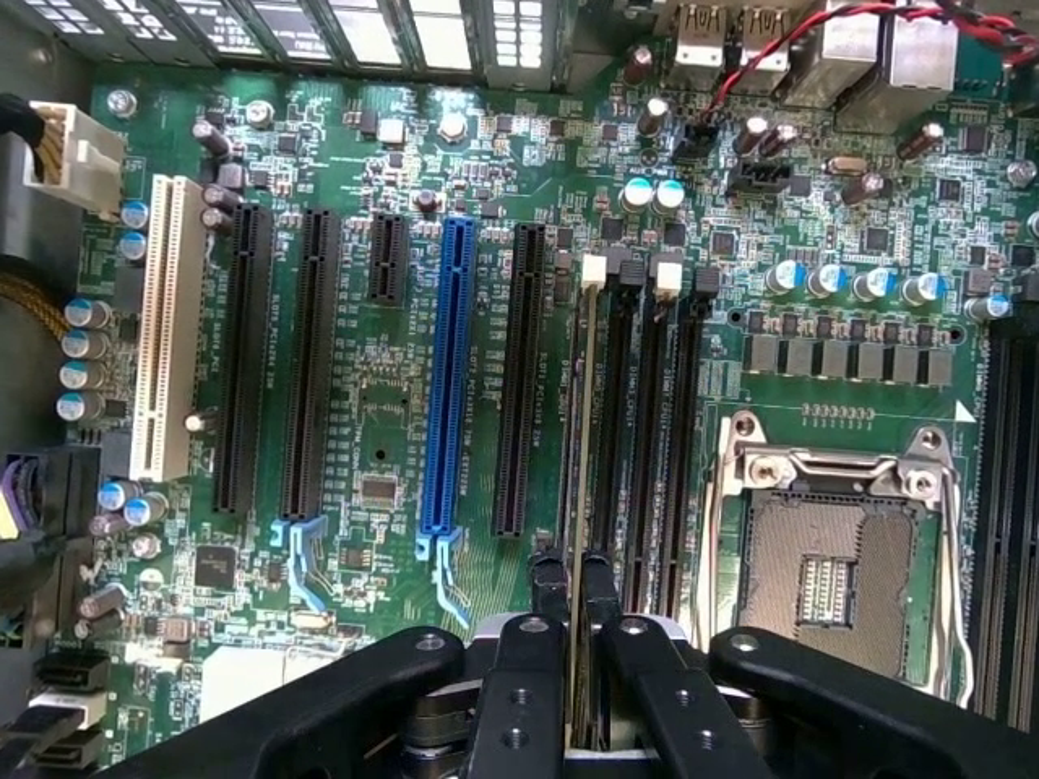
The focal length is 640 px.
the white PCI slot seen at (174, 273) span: 3 inches
